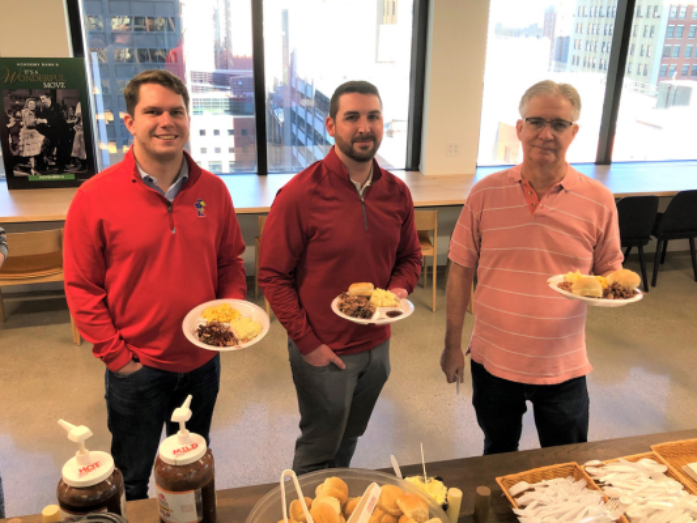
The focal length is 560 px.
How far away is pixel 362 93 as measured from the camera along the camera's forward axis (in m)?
1.80

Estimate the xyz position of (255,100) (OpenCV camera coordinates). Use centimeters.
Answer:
(-80, -139, 484)

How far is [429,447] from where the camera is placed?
284 centimetres

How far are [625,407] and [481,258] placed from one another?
1.93 meters

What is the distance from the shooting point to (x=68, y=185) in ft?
14.5

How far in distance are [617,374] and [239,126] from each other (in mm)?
3597

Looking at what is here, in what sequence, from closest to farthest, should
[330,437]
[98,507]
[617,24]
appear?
[98,507], [330,437], [617,24]

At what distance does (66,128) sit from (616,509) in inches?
172

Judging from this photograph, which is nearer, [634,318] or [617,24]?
[634,318]

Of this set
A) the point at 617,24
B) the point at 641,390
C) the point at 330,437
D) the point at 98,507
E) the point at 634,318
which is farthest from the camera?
the point at 617,24

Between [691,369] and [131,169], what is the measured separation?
11.7 ft

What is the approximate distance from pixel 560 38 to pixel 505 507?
16.9ft

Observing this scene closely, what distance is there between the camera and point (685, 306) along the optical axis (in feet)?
14.8

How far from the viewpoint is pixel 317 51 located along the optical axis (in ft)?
16.1

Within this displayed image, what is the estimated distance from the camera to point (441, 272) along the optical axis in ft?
16.8

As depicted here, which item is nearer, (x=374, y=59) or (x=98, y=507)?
(x=98, y=507)

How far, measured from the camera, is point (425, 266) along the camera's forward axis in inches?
179

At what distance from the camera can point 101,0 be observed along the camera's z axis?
4.42 metres

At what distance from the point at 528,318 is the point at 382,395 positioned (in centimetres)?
164

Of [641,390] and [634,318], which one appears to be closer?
[641,390]

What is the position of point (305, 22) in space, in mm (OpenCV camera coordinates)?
(-369, -2049, 4817)

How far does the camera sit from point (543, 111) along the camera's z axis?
173 cm

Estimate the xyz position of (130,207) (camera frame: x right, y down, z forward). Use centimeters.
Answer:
(-66, -16, 171)
